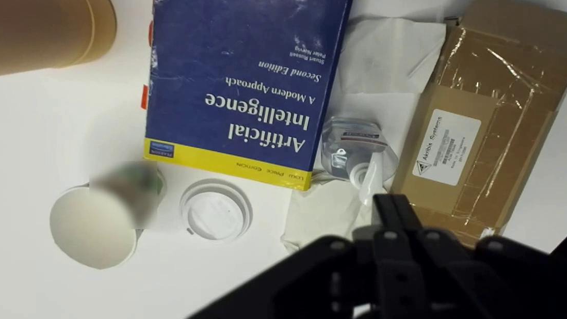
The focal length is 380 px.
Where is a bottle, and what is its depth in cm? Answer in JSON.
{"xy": [359, 158], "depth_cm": 33.0}
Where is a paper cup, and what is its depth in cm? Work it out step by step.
Position in the image: (104, 211)
Opposite edges: (95, 178), (129, 257)
Size in pixels = √((129 − 95)² + (257 − 178)²) = 86 px
True size ≈ 8.4 cm
Distance from the camera = focal length × true size / size in pixels = 380 × 8.4 / 86 = 37.1 cm
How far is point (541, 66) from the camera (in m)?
0.373
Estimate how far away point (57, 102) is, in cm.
42.7
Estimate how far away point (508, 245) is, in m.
0.119
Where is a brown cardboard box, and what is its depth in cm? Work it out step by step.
Position in the image: (513, 49)
Opposite edges: (427, 87), (543, 141)
Size in pixels = √((543 − 427)² + (141 − 87)²) = 128 px
True size ≈ 13.5 cm
Distance from the camera = focal length × true size / size in pixels = 380 × 13.5 / 128 = 40.1 cm
